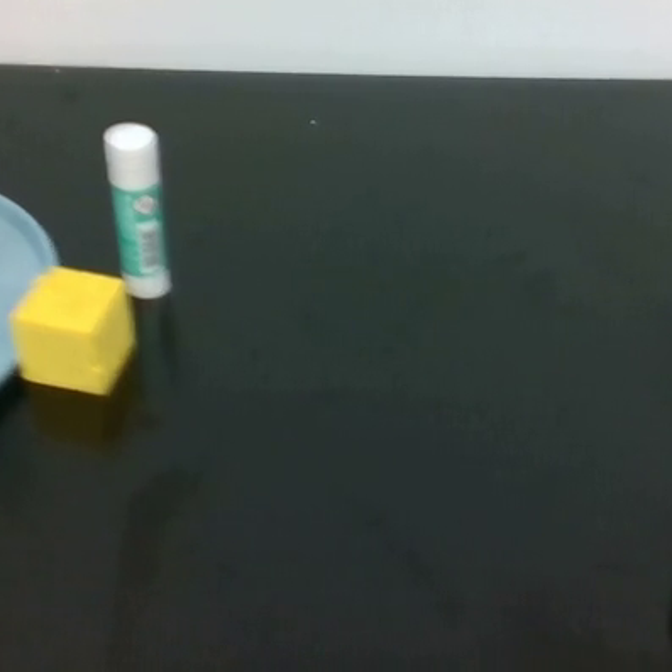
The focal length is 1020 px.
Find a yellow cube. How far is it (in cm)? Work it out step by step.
Pixel: (71, 324)
Endpoints: (10, 318), (133, 341)
Size in pixels = √((133 - 10)² + (341 - 318)²) = 125 px
Real size ≈ 4.7 cm
Distance from the camera = focal length · real size / size in pixels = 1020 · 4.7 / 125 = 38.4 cm
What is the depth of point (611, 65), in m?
0.575
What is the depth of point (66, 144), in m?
0.492
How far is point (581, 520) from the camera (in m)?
0.346
